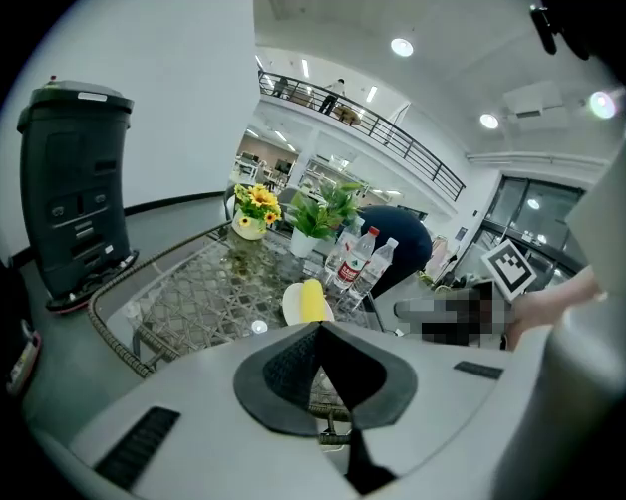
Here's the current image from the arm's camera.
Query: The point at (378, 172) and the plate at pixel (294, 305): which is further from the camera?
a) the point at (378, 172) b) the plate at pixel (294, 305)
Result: a
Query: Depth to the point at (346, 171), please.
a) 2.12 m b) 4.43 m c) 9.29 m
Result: b
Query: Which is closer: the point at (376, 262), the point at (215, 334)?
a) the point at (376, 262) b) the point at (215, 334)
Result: b
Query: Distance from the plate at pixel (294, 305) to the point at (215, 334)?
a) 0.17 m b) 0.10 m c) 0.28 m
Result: a
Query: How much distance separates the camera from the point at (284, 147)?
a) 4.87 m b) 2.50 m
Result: a
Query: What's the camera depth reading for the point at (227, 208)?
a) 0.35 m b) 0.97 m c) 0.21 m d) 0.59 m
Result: b
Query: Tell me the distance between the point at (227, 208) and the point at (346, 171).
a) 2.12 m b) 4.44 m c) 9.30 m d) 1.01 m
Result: b
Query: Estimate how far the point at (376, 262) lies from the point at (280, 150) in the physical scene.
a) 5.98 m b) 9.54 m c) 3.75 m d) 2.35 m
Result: a
